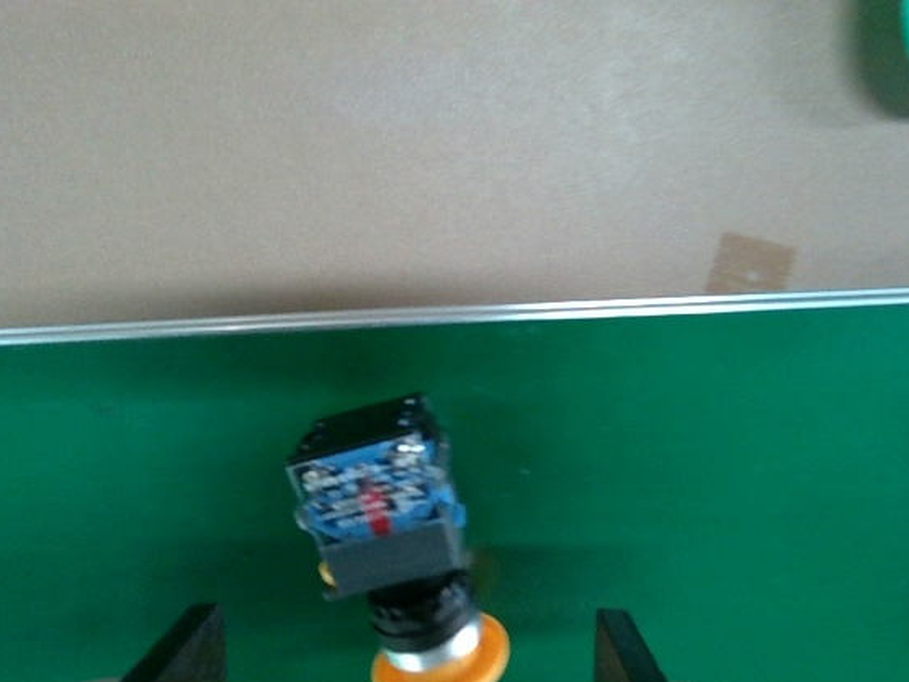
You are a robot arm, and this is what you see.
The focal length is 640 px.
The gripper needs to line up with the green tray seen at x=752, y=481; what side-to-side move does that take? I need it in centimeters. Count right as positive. 9.5
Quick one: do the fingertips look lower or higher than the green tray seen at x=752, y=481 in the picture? lower
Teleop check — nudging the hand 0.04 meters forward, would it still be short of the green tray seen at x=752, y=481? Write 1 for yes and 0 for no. 0
